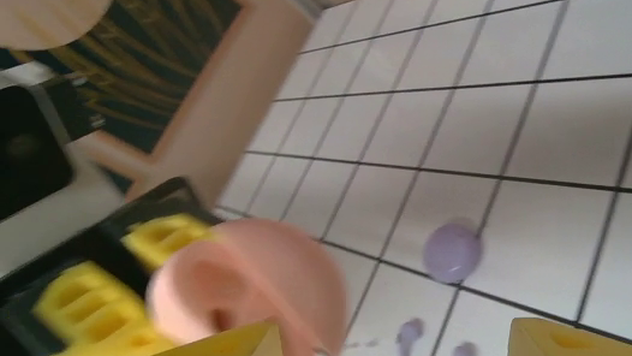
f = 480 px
Is the small lilac case @ <452, 251> narrower than 2 cm or not? (yes/no)
no
If we moved the small lilac case @ <452, 251> instead of the camera, which way sideways would it need to go to be horizontally centred in the photo?
left
